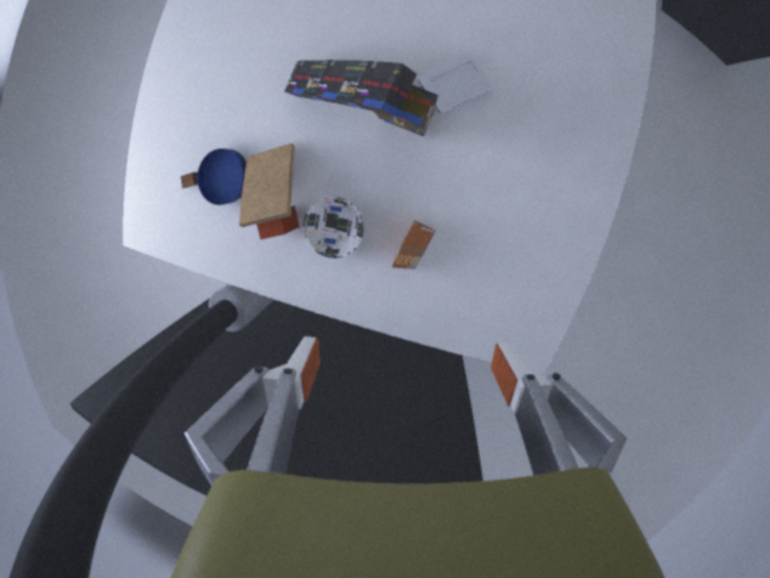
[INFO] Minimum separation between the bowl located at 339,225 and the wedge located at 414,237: 59 millimetres
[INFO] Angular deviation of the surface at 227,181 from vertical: 90 degrees
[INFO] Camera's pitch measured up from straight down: 21 degrees
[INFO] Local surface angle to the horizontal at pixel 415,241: 52 degrees
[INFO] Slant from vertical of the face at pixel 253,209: 56 degrees
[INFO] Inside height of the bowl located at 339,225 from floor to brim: 23 millimetres
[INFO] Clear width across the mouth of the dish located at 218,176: 97 millimetres
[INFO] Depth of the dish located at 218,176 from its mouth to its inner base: 17 millimetres
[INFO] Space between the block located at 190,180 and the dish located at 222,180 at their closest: 14 millimetres
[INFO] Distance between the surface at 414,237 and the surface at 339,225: 125 millimetres
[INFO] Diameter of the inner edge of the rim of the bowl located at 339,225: 91 millimetres
